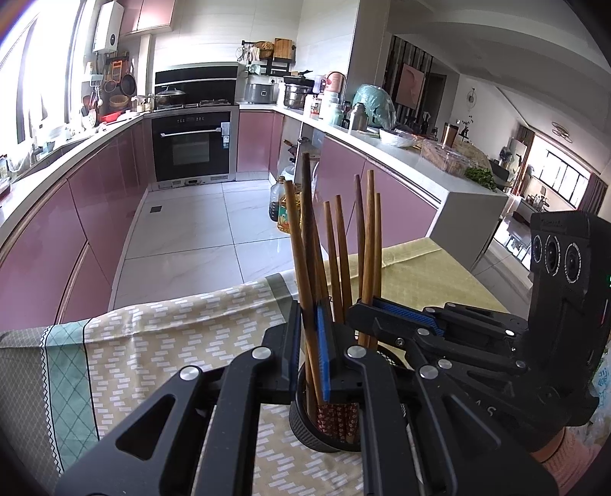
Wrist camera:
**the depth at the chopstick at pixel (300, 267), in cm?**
Approximately 11.9 cm.

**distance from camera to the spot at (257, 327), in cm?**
Approximately 27.1 cm.

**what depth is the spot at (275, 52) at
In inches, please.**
Its depth is about 75.5 in.

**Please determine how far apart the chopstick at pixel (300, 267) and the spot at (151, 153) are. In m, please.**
Around 2.313 m, point to point.

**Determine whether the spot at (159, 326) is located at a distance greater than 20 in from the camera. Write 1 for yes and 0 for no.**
0

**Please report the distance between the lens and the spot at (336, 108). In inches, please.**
It's 48.9 in away.

